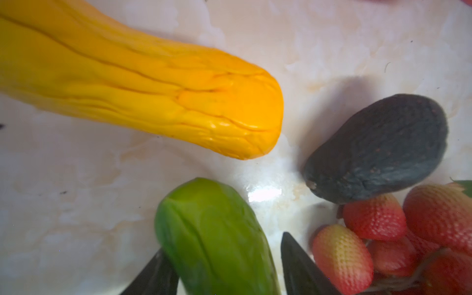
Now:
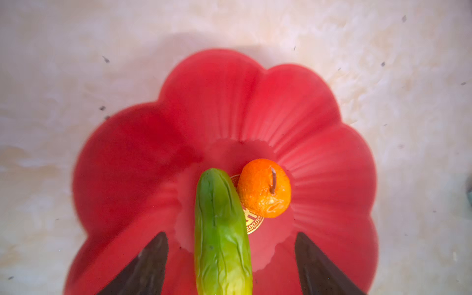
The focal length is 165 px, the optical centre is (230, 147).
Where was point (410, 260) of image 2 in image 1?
out of view
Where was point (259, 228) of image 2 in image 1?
out of view
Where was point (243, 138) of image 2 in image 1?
out of view
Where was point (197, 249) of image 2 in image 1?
out of view
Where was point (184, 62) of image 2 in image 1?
out of view
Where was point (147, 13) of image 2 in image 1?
out of view
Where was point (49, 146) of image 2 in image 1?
out of view
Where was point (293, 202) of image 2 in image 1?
out of view
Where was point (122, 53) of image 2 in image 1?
out of view
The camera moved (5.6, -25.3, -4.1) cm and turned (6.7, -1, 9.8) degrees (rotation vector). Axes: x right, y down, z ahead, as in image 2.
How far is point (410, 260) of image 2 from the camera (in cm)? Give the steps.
Match in image 1: out of view, so can't triangulate
Estimated depth ≈ 24.4 cm
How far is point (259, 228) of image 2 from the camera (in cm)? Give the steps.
Match in image 1: out of view, so can't triangulate
Estimated depth ≈ 17.8 cm
